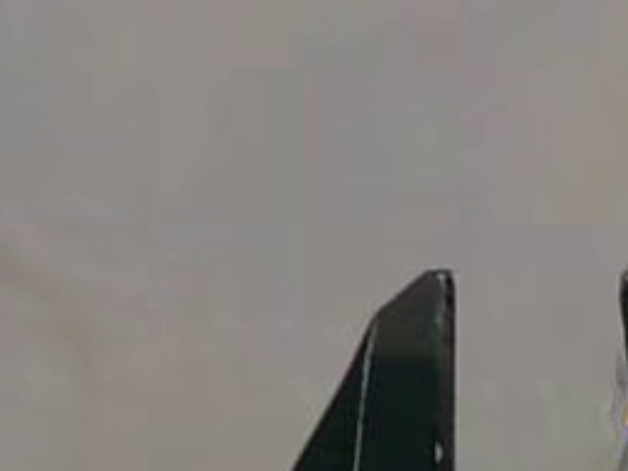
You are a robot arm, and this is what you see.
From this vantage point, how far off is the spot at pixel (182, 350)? Roughly 0.357 meters from the viewpoint.
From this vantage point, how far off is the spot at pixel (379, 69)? Roughly 0.443 meters from the viewpoint.
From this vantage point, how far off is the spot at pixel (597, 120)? Roughly 0.417 meters from the viewpoint.
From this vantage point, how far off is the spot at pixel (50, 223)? Roughly 0.397 meters from the viewpoint.
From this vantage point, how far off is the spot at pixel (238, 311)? Roughly 0.365 meters from the viewpoint.
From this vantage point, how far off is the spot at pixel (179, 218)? Roughly 0.394 meters from the viewpoint.
